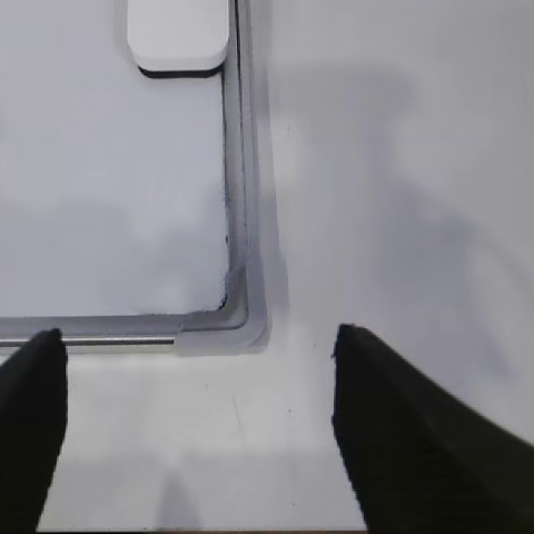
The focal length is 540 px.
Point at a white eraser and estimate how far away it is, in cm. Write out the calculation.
Location: (175, 36)
Edge pixels: (128, 36), (228, 36)
Apparent size = 228 - 128 = 100 px
Real size ≈ 5.9 cm
Distance = focal length · real size / apparent size = 540 · 5.9 / 100 = 31.9 cm
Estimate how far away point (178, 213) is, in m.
0.310
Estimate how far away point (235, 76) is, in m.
0.343
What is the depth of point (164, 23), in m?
0.324
